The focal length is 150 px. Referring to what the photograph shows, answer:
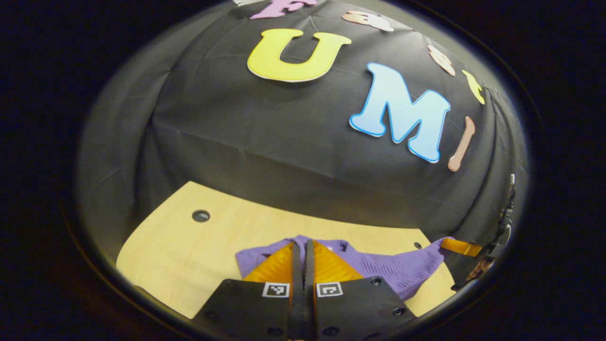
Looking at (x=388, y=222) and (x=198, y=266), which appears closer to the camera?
(x=198, y=266)

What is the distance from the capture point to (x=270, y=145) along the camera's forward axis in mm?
466

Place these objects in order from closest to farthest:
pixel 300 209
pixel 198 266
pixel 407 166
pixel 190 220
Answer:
1. pixel 198 266
2. pixel 190 220
3. pixel 407 166
4. pixel 300 209

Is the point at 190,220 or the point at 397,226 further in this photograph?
the point at 397,226

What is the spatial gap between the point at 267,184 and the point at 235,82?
439 mm

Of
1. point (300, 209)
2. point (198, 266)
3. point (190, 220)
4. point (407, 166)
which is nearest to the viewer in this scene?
point (198, 266)

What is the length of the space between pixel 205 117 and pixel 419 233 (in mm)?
1184

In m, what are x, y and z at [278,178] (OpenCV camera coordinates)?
(-0.085, 0.019, 0.507)

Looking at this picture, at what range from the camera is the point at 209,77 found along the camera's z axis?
1.277 ft

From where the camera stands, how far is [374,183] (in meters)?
0.488

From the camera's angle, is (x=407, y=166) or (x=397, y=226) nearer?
(x=407, y=166)

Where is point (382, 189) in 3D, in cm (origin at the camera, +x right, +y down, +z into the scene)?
(29.0, 6.8, 49.9)

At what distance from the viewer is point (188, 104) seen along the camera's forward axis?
1.394ft

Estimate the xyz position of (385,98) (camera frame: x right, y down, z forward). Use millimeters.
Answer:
(248, -260, 359)

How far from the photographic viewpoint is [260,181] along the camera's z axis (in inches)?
20.37

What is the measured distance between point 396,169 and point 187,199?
2.382 feet

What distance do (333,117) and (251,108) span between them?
262 millimetres

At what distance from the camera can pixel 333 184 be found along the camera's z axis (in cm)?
50.1

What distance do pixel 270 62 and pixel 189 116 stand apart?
1.290 ft

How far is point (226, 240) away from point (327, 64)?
2.152 ft

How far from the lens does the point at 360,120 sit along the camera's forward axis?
403 millimetres

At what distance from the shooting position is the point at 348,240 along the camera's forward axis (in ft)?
1.530

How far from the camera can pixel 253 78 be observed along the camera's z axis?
1.289 ft
